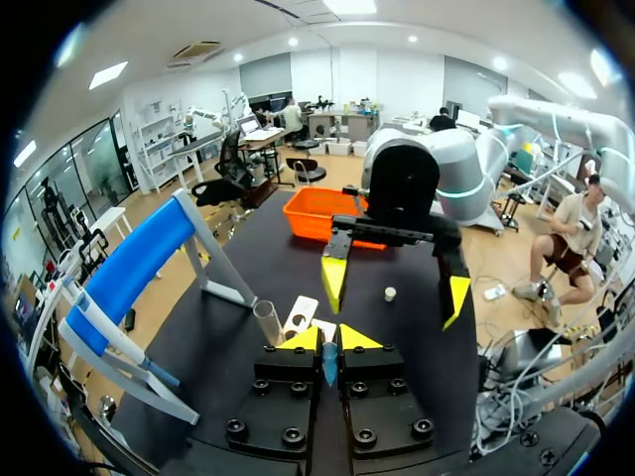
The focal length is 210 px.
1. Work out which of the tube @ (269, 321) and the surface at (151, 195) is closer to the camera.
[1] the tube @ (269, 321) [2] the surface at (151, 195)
[1] the tube @ (269, 321)
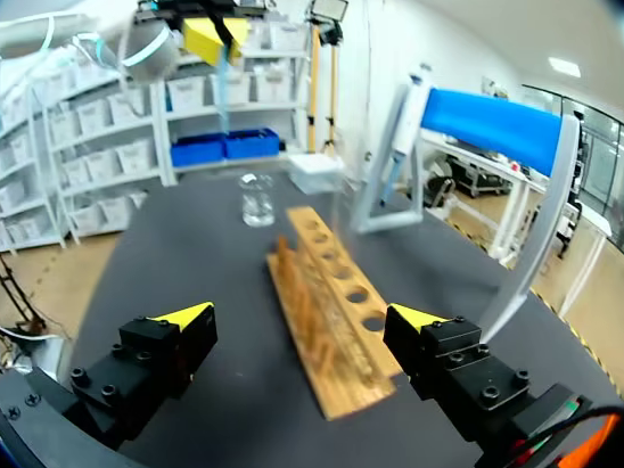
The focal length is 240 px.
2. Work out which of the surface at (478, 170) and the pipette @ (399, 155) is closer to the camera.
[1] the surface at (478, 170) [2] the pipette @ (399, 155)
[2] the pipette @ (399, 155)
